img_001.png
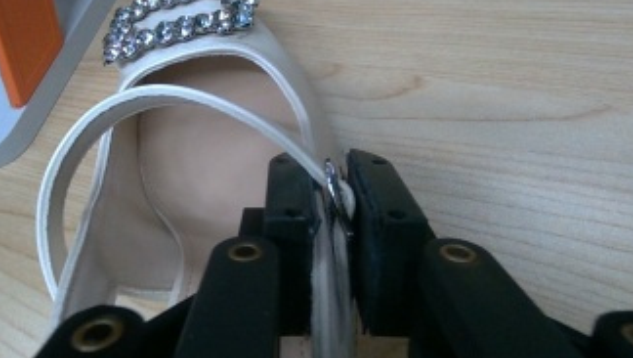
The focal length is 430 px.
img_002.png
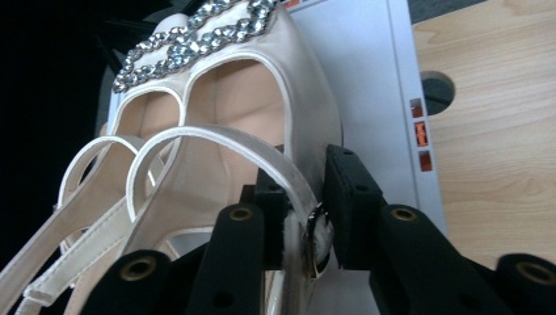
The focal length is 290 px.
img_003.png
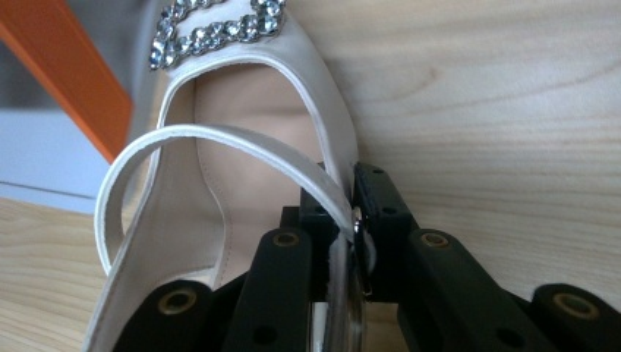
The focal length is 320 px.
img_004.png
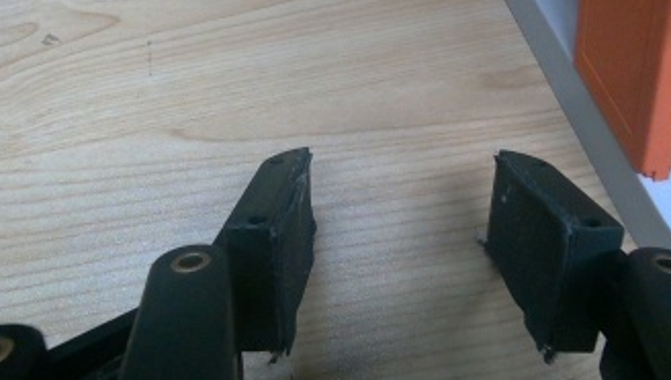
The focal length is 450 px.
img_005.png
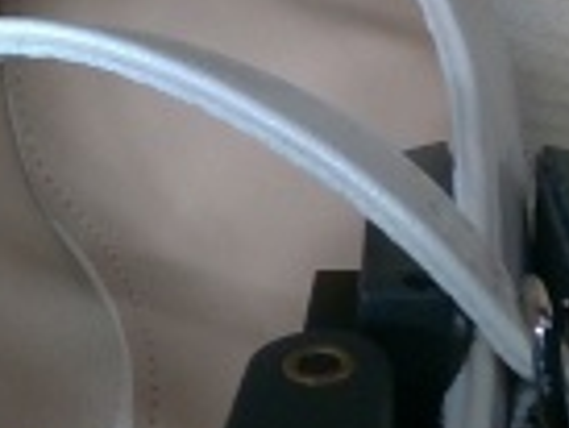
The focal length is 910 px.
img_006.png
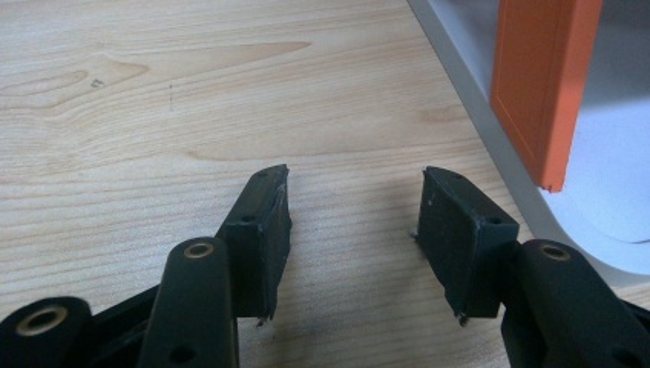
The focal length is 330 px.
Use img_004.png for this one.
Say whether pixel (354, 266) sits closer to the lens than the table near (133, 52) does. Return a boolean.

true

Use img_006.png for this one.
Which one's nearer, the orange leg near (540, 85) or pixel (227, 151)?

the orange leg near (540, 85)

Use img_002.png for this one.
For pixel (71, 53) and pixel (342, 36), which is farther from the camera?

pixel (71, 53)

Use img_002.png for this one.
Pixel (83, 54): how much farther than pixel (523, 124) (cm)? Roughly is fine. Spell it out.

one hundred centimetres

